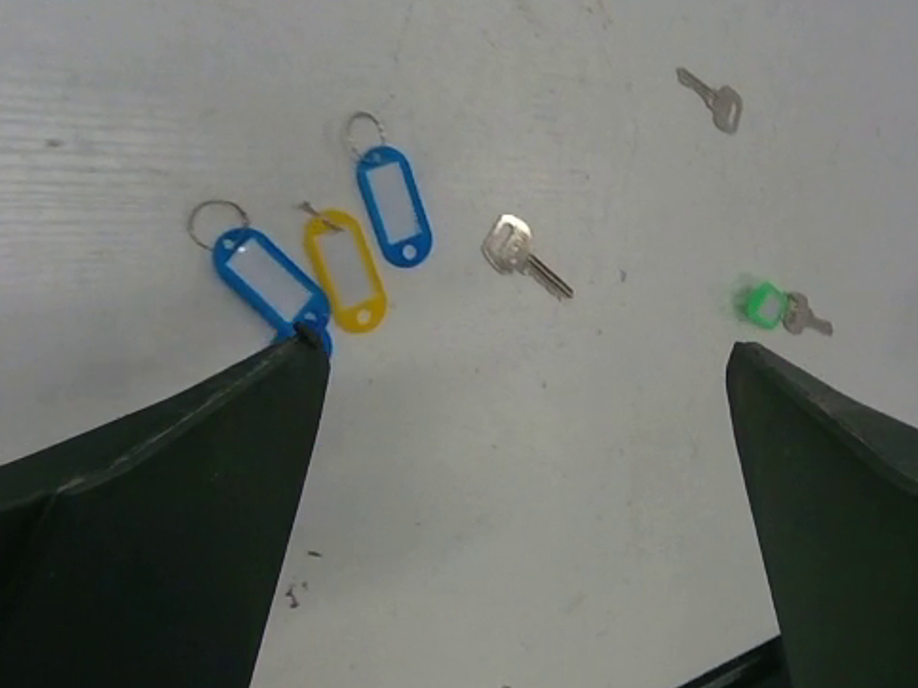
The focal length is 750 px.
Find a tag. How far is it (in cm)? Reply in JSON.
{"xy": [343, 259], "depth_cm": 28.3}
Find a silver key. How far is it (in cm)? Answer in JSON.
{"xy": [510, 242], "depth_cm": 32.9}
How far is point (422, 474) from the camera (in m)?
0.304
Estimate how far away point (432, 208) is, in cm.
30.6
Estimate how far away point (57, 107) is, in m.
0.228
